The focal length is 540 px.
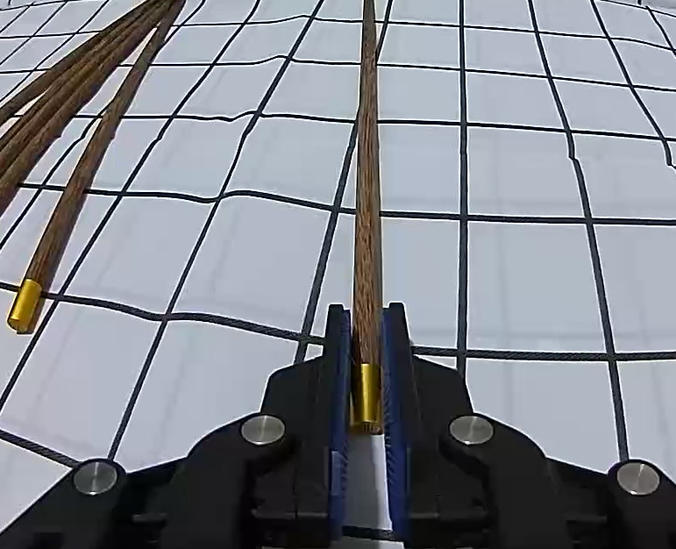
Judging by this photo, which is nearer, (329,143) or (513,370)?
(513,370)

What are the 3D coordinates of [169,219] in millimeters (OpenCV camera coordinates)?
(-55, -17, 169)

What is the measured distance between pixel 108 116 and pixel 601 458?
21.8 centimetres

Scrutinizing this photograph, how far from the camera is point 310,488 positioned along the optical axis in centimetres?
6.7

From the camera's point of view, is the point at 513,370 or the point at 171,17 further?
the point at 171,17

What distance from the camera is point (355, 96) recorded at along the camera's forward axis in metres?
0.208

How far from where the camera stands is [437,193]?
16.8 cm

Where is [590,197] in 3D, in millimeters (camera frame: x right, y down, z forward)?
(82, -23, 161)

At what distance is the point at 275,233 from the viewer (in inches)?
6.37

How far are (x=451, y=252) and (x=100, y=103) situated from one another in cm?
17.6

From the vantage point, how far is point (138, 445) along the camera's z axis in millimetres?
120

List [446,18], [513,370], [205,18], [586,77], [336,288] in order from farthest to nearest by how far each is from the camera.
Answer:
1. [205,18]
2. [446,18]
3. [586,77]
4. [336,288]
5. [513,370]

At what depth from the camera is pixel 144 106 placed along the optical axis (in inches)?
8.57

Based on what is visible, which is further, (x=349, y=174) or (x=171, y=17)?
(x=171, y=17)

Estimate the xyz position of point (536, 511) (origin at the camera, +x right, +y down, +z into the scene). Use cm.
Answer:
(2.3, 3.0, 5.8)

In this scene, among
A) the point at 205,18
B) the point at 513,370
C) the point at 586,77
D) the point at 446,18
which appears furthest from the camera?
the point at 205,18

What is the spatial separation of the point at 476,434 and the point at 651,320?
0.087m

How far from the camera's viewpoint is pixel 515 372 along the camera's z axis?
0.415ft

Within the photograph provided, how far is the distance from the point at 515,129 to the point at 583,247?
6.1 cm

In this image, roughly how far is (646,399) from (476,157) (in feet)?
0.326

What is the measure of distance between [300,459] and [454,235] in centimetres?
10.0

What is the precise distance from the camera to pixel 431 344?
134 millimetres

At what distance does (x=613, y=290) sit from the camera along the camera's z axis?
13.7 cm
